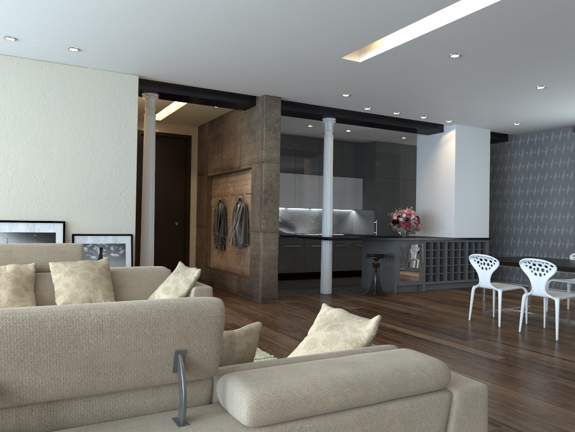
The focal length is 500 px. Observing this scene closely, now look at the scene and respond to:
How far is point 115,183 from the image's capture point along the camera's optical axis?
6.18 meters

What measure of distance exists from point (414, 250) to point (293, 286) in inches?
88.1

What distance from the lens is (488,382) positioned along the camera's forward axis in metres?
3.74

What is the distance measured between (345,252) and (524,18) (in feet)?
22.3

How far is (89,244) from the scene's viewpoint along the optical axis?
19.7ft

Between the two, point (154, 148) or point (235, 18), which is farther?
point (154, 148)

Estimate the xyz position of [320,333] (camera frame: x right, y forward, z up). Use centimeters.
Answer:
(16, 237, -56)

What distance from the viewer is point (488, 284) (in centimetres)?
593

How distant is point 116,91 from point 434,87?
4105 mm

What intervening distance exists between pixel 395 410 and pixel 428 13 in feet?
12.0

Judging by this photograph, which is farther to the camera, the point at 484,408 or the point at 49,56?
the point at 49,56

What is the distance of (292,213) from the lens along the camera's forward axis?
10897 millimetres

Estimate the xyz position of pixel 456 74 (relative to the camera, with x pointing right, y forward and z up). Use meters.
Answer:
(2.05, 6.04, 1.71)

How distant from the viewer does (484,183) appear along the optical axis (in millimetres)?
9424

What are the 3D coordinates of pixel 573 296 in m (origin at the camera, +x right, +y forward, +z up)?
(3.06, 5.32, -0.86)

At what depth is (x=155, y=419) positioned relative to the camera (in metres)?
1.48

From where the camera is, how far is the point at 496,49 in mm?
5160

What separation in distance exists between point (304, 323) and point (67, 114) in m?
3.73

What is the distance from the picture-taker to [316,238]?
26.4 ft

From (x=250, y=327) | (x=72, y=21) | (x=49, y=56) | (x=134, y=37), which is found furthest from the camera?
(x=49, y=56)

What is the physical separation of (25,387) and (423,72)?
18.5ft

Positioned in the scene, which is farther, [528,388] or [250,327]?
[528,388]

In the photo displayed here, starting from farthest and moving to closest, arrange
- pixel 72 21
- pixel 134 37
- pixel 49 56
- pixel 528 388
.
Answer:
pixel 49 56
pixel 134 37
pixel 72 21
pixel 528 388
